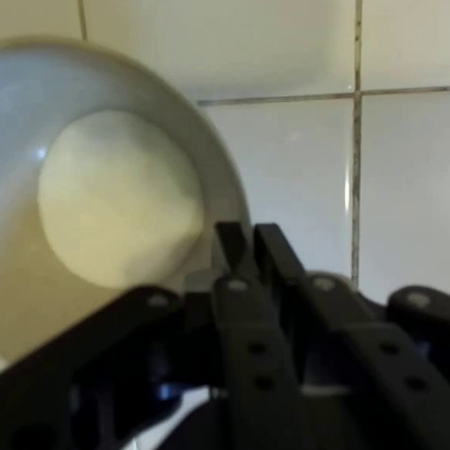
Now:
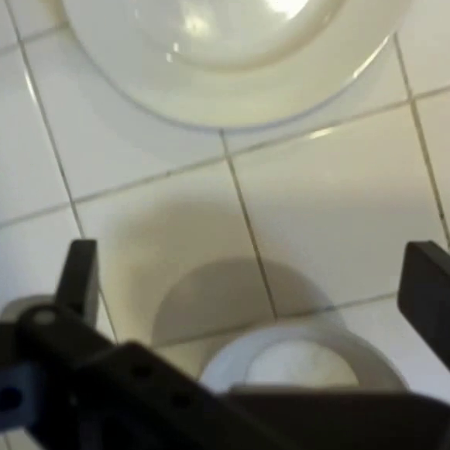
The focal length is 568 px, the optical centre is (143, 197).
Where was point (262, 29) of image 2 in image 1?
out of view
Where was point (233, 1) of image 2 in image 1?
out of view
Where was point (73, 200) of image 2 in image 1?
out of view
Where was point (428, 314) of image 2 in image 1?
on the gripper
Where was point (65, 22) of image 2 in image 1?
out of view
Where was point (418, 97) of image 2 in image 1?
out of view
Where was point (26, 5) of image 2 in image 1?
out of view
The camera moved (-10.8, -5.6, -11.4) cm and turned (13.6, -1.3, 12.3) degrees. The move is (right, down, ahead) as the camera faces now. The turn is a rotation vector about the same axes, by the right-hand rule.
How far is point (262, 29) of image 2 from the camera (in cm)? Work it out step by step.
Same point in image 1: out of view, so can't triangulate
Depth: about 34.2 cm
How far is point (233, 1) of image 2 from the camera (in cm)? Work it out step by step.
Same point in image 1: out of view, so can't triangulate
Depth: about 34.3 cm
